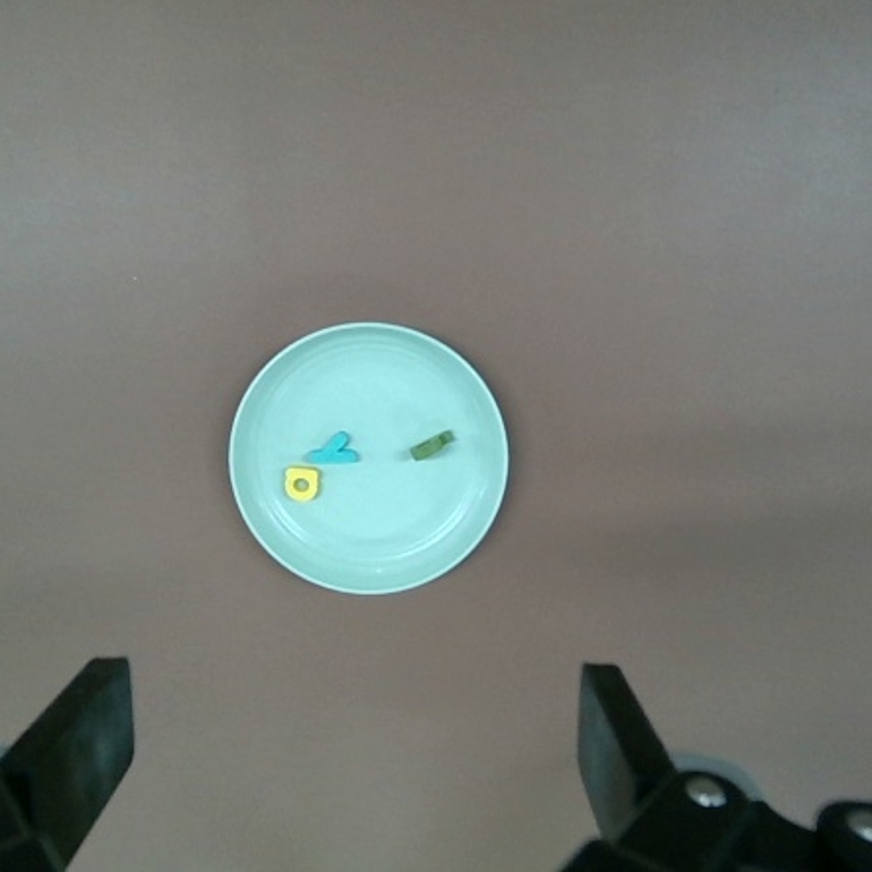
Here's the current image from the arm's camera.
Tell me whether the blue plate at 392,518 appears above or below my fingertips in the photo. above
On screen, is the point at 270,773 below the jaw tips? yes
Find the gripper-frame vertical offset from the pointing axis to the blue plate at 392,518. down 7.4 centimetres
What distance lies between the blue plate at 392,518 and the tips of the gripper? 40.8 centimetres
